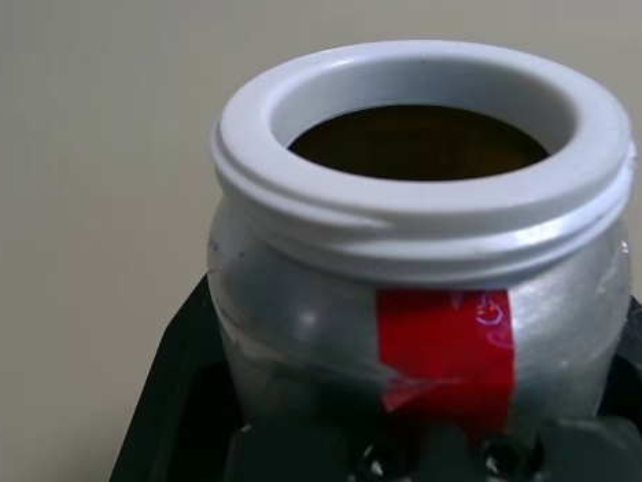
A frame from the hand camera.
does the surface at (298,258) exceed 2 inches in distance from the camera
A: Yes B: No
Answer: A
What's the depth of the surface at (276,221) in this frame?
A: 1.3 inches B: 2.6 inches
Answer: B
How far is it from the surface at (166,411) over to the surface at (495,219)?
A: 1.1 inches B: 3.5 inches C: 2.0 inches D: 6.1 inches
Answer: C
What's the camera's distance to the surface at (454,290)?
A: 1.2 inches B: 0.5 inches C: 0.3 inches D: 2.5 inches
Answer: D
